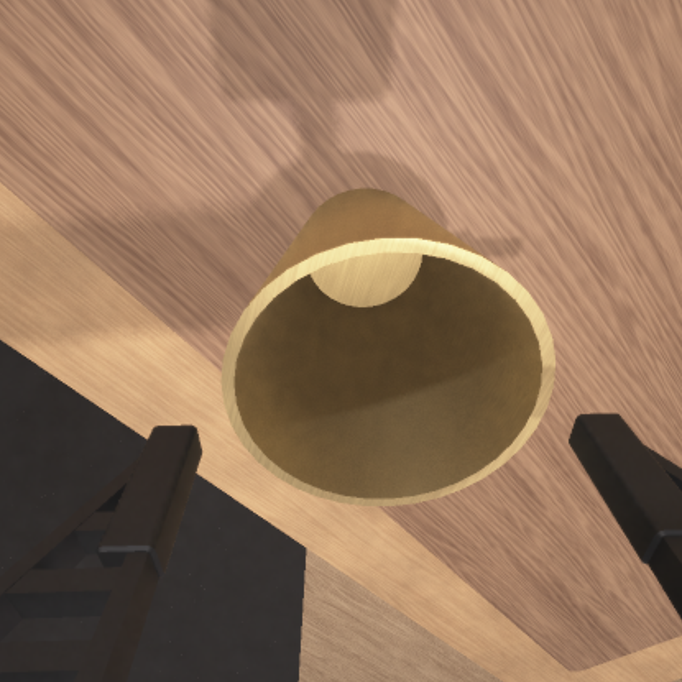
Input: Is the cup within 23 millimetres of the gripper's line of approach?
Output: No
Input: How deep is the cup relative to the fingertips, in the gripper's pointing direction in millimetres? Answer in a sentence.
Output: In the gripper's forward direction, the gap from the tips to the cup measures 68 millimetres.
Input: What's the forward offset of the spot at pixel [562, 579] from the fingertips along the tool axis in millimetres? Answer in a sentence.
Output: In the pointing direction, the distance still to close between the jaws and the spot at pixel [562, 579] is 97 millimetres.
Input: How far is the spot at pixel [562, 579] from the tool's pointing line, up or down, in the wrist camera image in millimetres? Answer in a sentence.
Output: Viewed through the wrist-mounted camera, the spot at pixel [562, 579] is displaced vertically from the gripper's boresight by 240 millimetres down.
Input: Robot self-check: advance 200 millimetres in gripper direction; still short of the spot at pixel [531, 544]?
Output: No
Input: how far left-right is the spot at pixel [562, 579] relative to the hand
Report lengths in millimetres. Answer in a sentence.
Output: The lateral shift required before the jaws line up with the spot at pixel [562, 579] is 144 millimetres to the right.
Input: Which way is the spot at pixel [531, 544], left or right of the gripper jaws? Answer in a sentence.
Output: Measured against the claw, the spot at pixel [531, 544] lies right.
